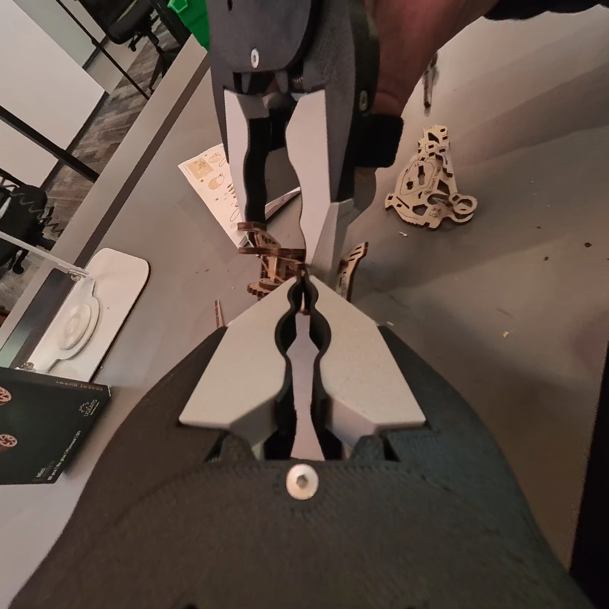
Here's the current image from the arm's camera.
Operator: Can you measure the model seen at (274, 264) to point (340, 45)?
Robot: 96 mm
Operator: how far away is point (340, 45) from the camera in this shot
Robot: 84 mm
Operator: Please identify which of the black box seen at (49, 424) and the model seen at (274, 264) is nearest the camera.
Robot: the model
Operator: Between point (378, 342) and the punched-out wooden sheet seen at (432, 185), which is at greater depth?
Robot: the punched-out wooden sheet seen at (432, 185)
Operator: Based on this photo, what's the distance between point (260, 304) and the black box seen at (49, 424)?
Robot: 266 mm
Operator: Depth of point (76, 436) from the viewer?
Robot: 246 mm
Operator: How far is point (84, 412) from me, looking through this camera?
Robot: 245 mm
